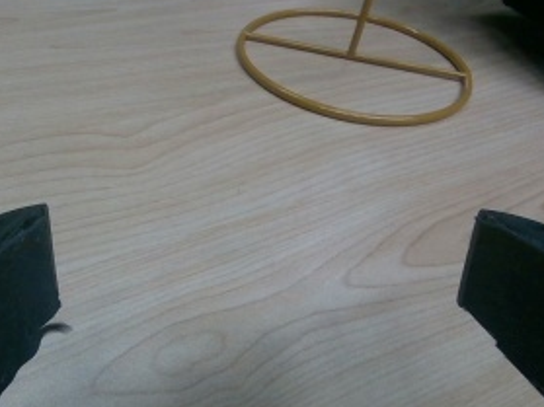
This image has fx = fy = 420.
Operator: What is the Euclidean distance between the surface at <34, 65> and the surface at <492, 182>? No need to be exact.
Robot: Approx. 10 in
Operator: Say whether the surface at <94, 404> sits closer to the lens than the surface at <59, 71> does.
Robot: Yes
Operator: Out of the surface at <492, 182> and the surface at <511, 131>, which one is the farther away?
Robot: The surface at <511, 131>
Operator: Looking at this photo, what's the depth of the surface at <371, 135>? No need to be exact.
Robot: Approx. 9 in
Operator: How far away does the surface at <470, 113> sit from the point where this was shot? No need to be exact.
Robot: Approx. 11 in
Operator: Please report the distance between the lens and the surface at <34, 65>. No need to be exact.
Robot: Approx. 10 in
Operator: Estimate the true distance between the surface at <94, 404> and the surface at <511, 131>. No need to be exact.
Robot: Approx. 10 in
